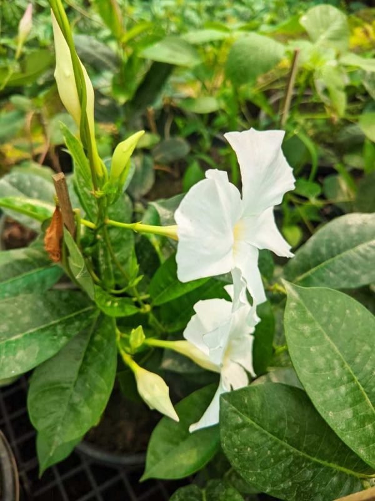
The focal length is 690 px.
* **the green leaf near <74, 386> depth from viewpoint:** 46.3 cm
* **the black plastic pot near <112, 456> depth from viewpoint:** 59.5 cm
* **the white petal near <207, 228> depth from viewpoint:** 35.9 cm
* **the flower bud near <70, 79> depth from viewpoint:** 37.8 cm
